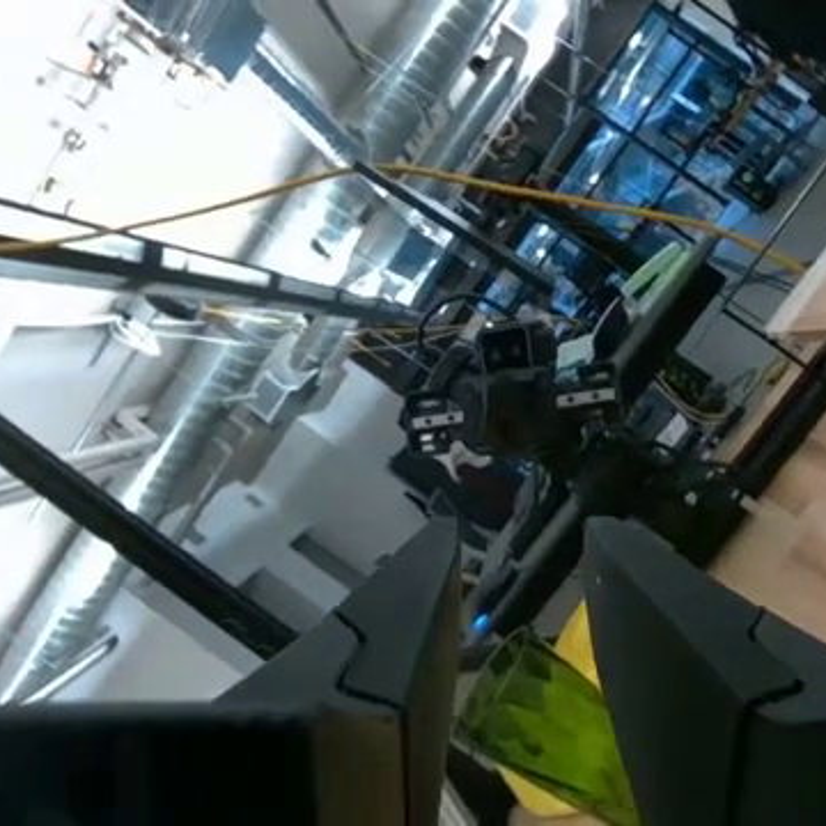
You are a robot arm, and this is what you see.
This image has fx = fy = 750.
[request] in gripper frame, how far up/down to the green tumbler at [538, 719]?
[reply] 299 millimeters down
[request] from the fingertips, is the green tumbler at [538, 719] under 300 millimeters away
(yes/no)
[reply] No
